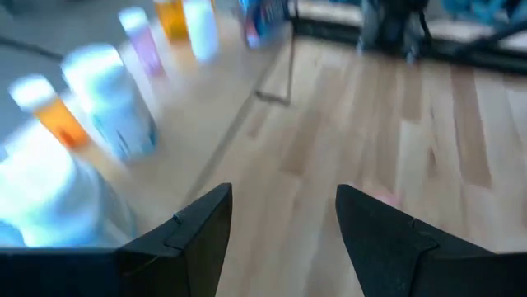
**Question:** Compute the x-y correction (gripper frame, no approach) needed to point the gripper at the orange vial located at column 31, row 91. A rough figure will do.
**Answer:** left 8 inches, then up 1 inch

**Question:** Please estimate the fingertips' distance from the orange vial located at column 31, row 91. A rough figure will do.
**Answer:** 9 inches

